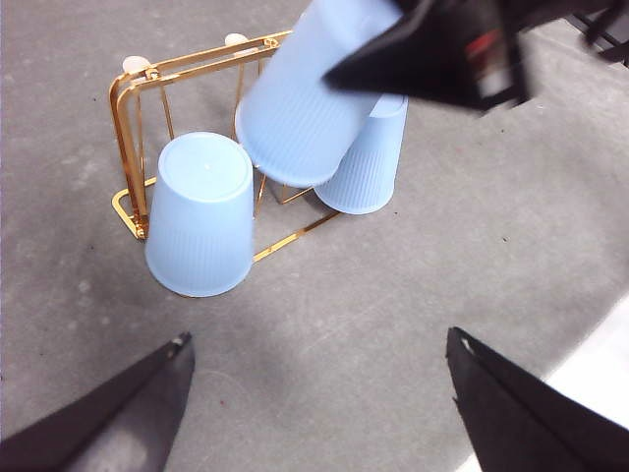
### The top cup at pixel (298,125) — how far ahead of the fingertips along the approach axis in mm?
~174 mm

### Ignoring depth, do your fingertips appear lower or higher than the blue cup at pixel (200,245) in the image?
Lower

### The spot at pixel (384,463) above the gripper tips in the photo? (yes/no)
No

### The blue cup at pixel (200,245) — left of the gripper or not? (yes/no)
Yes

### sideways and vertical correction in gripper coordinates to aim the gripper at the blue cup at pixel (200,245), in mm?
Left 83 mm / down 40 mm

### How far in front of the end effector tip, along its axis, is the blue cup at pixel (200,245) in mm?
~174 mm

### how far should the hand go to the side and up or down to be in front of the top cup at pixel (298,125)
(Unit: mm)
Left 15 mm / up 39 mm

